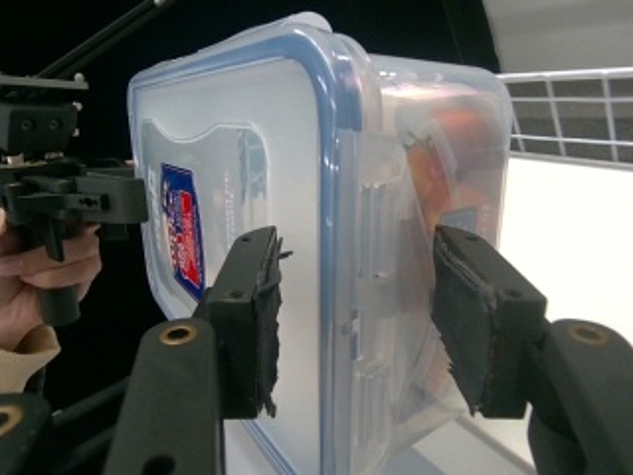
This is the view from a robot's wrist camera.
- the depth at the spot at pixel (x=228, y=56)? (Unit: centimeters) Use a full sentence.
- From the viewpoint of this photo, the spot at pixel (x=228, y=56) is 13.4 centimeters away.
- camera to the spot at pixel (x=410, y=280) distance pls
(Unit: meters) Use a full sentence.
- Seen from the camera, the spot at pixel (x=410, y=280) lies at a depth of 0.103 meters.
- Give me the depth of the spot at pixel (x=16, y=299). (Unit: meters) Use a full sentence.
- The estimated depth of the spot at pixel (x=16, y=299) from the camera is 0.285 meters.
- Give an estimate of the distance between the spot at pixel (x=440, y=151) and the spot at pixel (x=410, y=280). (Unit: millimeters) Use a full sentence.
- Taking depth into account, the spot at pixel (x=440, y=151) and the spot at pixel (x=410, y=280) are 32 millimeters apart.
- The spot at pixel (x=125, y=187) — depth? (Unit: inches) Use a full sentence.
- The distance from the camera to the spot at pixel (x=125, y=187) is 8.5 inches.
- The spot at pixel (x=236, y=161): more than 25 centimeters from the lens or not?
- nope
